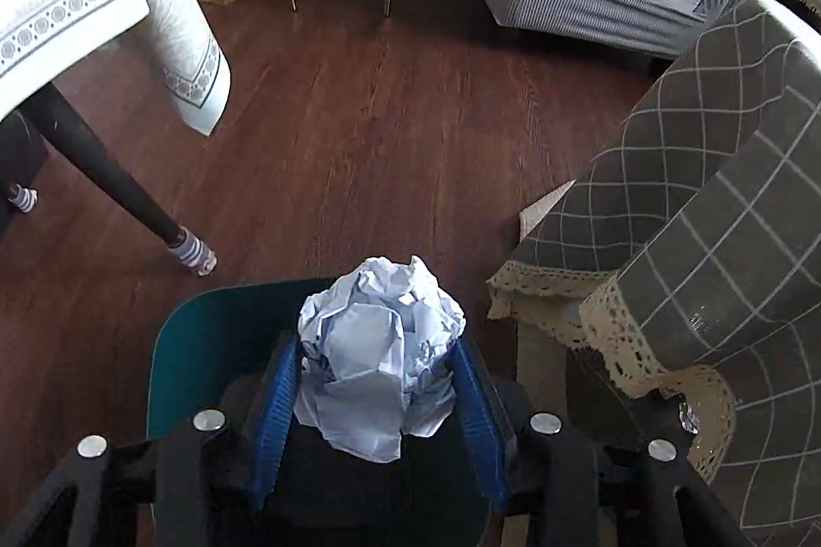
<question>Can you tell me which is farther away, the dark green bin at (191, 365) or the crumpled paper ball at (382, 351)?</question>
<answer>the dark green bin</answer>
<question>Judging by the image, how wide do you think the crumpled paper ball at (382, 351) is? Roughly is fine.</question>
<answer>around 4 centimeters</answer>
